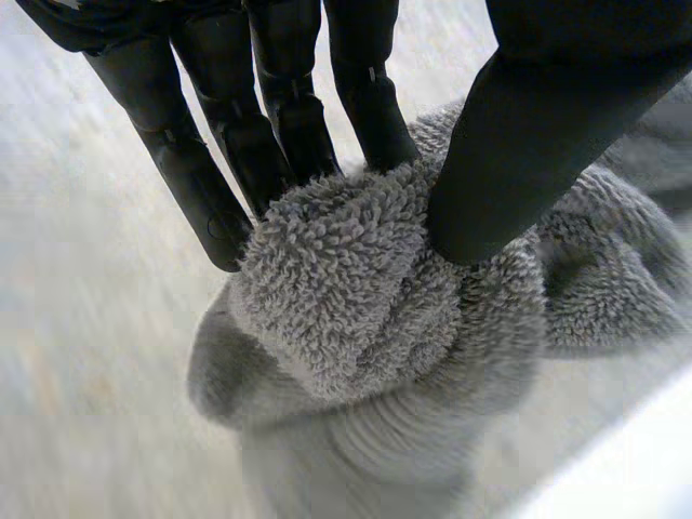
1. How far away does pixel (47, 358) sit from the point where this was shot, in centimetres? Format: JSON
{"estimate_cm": 53.2}
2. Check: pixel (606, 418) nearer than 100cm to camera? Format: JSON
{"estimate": true}
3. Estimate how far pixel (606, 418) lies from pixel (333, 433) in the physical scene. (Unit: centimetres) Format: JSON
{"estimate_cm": 45.1}
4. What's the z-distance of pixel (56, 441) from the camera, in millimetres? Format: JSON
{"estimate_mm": 507}
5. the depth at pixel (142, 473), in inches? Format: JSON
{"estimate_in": 20.3}
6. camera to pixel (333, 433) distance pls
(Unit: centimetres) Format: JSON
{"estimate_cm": 58.2}
